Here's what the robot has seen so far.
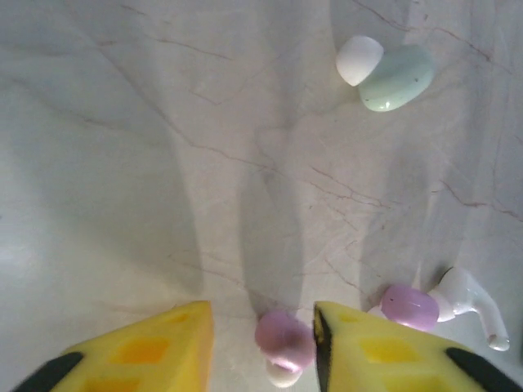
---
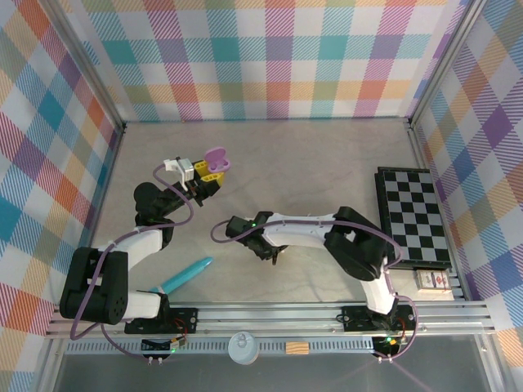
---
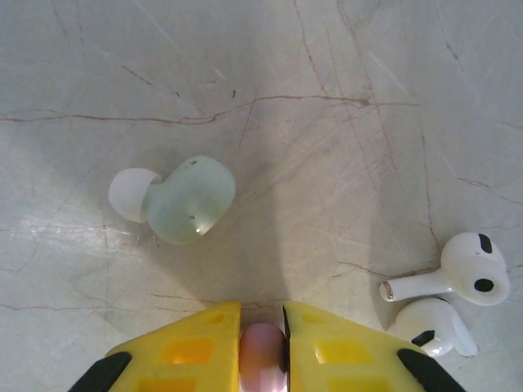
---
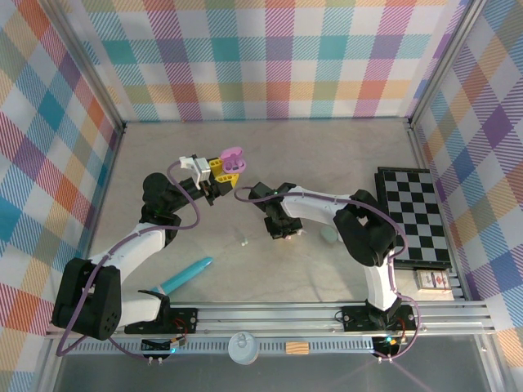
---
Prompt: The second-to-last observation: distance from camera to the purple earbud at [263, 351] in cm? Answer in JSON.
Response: {"answer_cm": 8.4}

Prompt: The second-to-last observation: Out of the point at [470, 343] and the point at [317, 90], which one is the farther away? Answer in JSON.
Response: {"answer": "point at [470, 343]"}

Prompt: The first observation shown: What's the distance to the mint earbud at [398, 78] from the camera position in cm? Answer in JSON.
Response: {"answer_cm": 8.4}

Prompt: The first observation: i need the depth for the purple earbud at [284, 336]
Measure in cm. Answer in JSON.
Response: {"answer_cm": 9.6}

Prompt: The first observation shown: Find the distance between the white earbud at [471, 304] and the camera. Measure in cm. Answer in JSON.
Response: {"answer_cm": 11.8}

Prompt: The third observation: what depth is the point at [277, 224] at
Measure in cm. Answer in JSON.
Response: {"answer_cm": 8.6}

